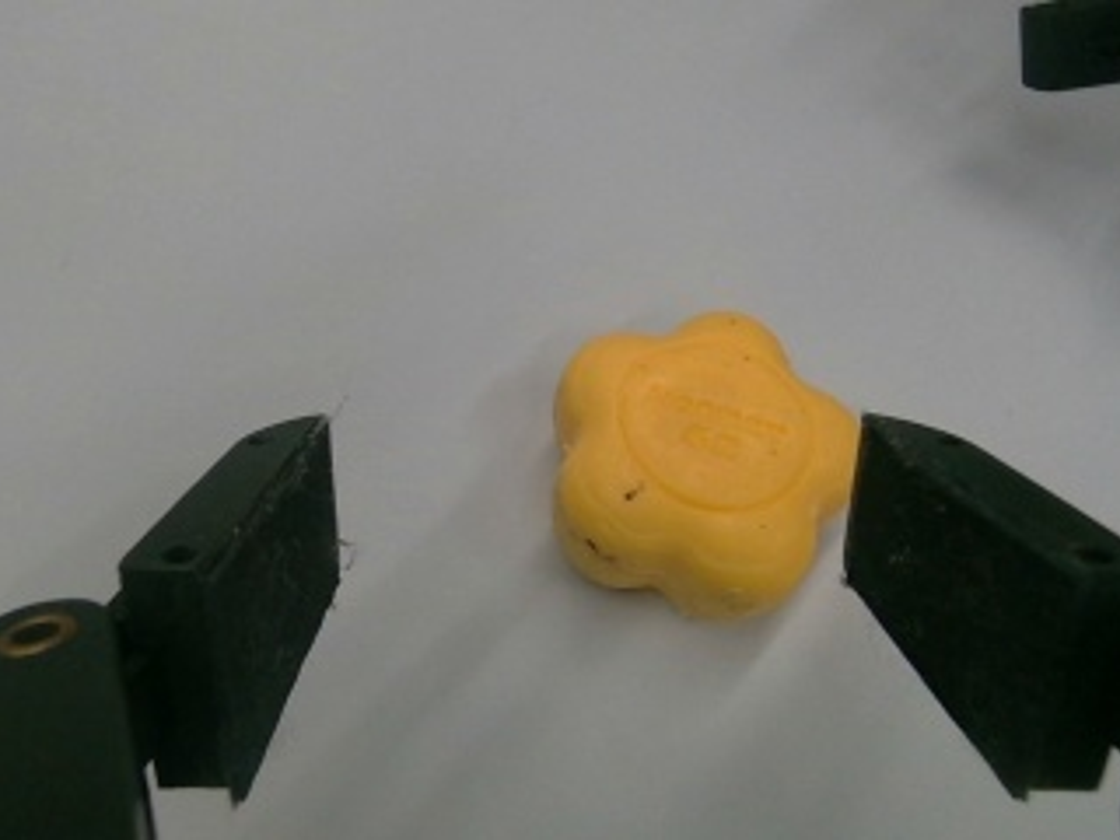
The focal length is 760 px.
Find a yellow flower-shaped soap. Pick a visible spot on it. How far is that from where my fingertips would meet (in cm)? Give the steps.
Where the fingertips would meet: pixel (576, 470), depth ≈ 11.4 cm
Yellow flower-shaped soap: pixel (708, 446), depth ≈ 14.6 cm
Forward = object depth − fingertip depth = 14.6 − 11.4 = 3.2 cm
Right of the fingertips ≈ 2.8 cm
Down from the fingertips ≈ -0.3 cm
Straight-line distance = √(forward² + right² + down²) = √(3.2² + 2.8² + (-0.3)²) = 4.3 cm
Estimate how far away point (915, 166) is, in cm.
23.8
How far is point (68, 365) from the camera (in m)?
0.192
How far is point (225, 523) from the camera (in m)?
0.074
